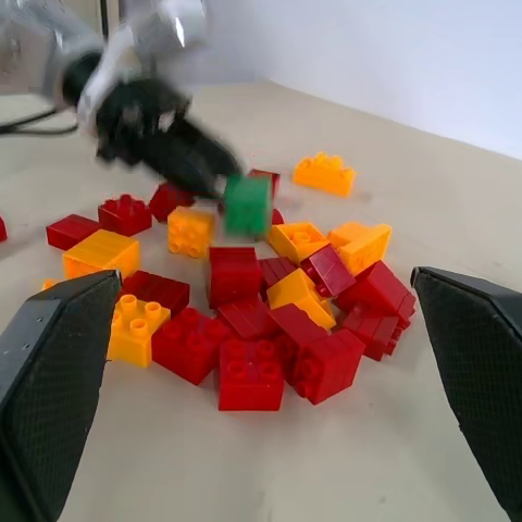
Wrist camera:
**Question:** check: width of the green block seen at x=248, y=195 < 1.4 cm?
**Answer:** Nope.

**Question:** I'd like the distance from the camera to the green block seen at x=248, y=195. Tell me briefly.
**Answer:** Looks like 29.4 cm.

